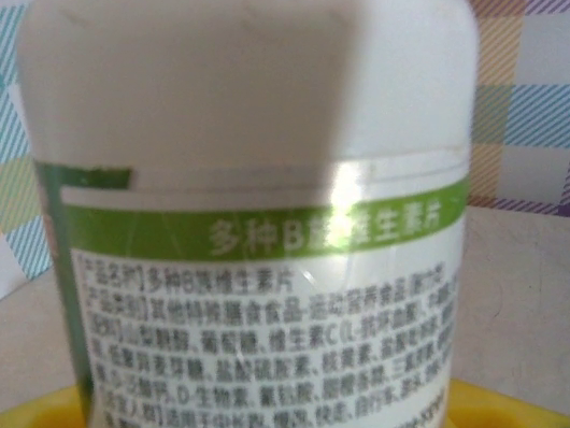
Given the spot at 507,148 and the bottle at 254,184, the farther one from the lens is the spot at 507,148.
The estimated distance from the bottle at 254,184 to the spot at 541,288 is 52.2cm.
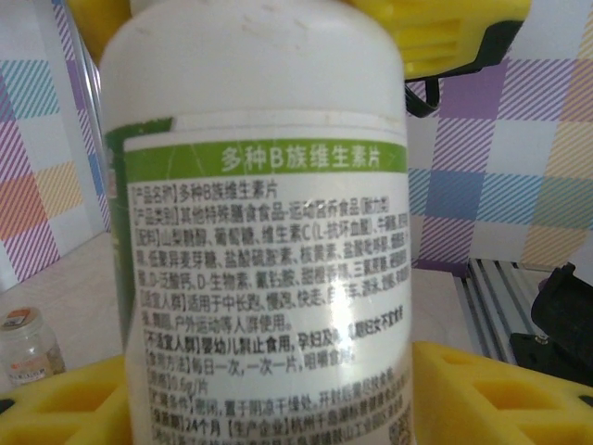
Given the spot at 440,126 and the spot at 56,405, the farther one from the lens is the spot at 440,126.
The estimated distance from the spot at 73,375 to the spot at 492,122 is 65.3cm.
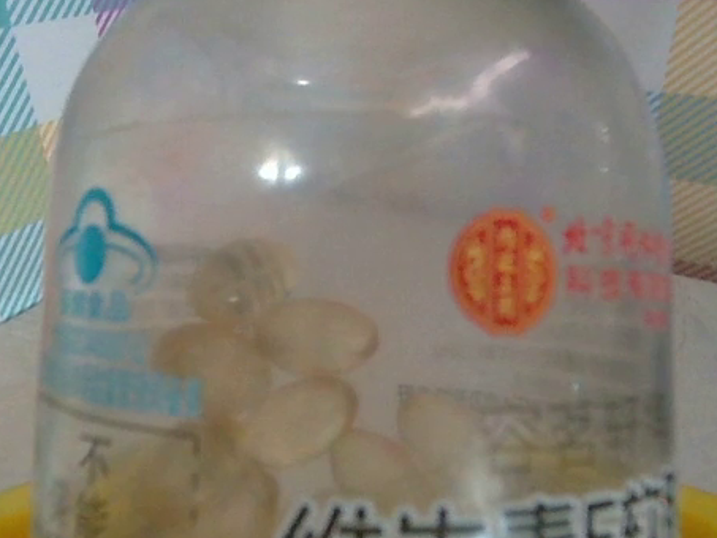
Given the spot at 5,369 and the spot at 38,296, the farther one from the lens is the spot at 38,296.
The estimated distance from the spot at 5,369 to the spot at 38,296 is 10.8cm.
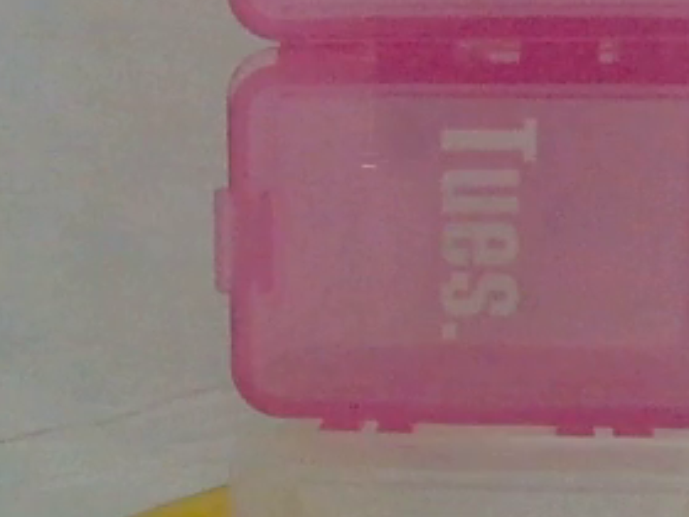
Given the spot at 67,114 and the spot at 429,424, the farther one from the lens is the spot at 67,114.
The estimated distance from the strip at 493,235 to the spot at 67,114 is 8.7cm.
